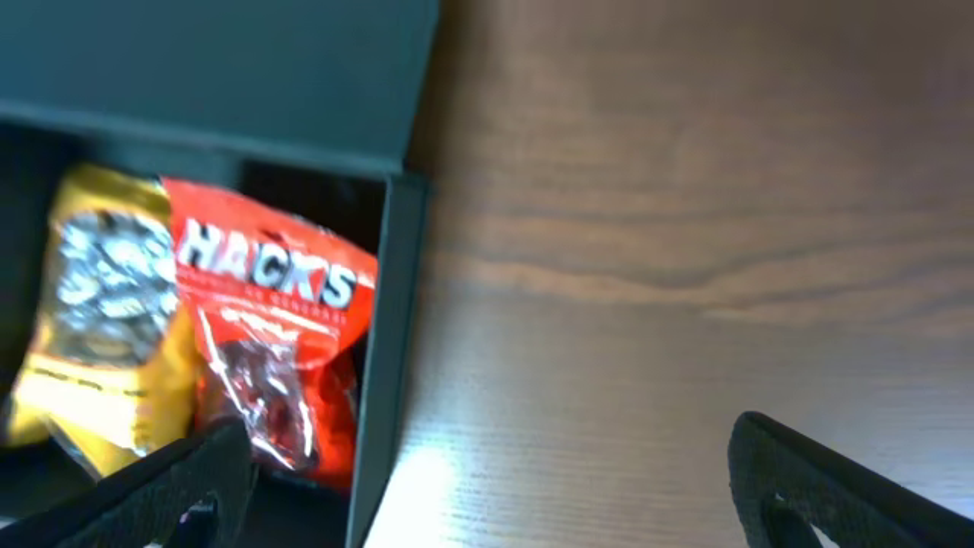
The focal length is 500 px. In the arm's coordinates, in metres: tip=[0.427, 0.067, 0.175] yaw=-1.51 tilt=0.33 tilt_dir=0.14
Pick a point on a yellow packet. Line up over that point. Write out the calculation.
Yellow packet: pixel (105, 289)
Where the gripper would land: (492, 300)
Error right in the image ≈ -0.197 m
Error up in the image ≈ 0.010 m
Image right, in the arm's axes = (cos(yaw), sin(yaw)) = (cos(-1.51), sin(-1.51)) = (0.061, -0.998)
Image up, in the arm's axes = (-sin(yaw), cos(yaw)) = (0.998, 0.061)
Move = error right × image right + error up × image up = -0.197 × (0.061, -0.998) + 0.010 × (0.998, 0.061) = (-0.002, 0.197) m
Target = tip + move = (0.427, 0.067) + (-0.002, 0.197) = (0.425, 0.264) m
Length of the move = √((-0.002)² + 0.197²) = 0.197 m
Lined up to begin with (within 0.02 m)? 0.197 ≥ 0.02, so no
